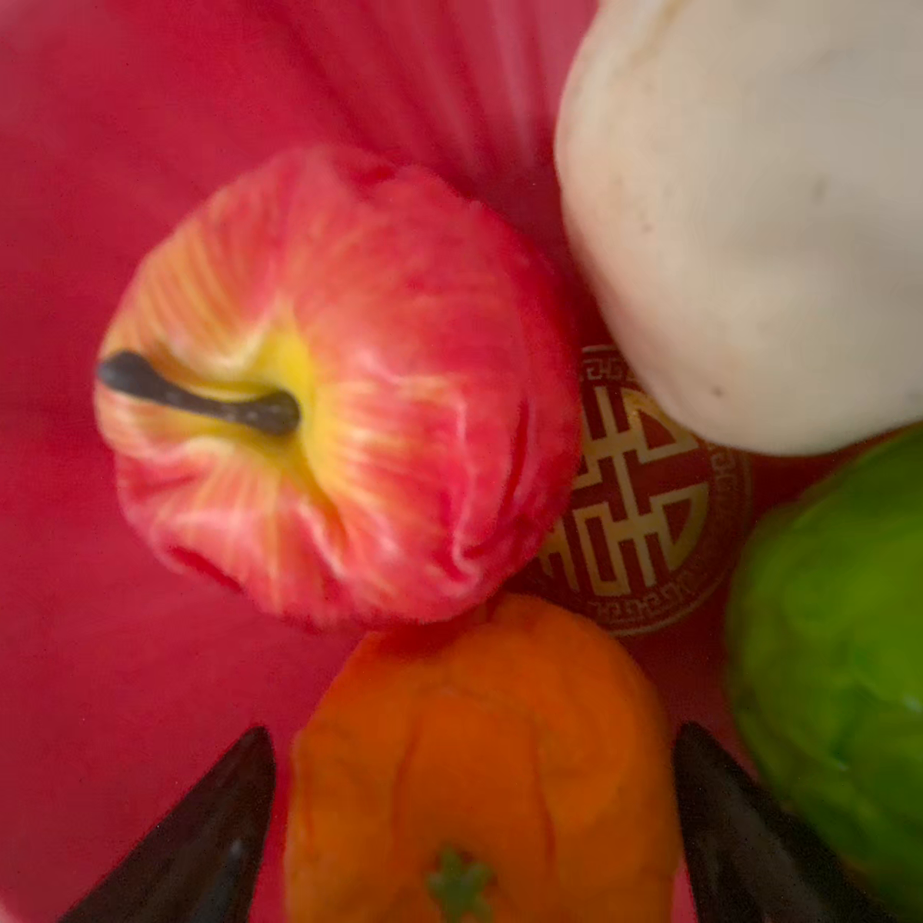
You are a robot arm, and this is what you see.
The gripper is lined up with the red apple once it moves 1in left and 3in up.
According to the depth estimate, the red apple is 2in from the camera.
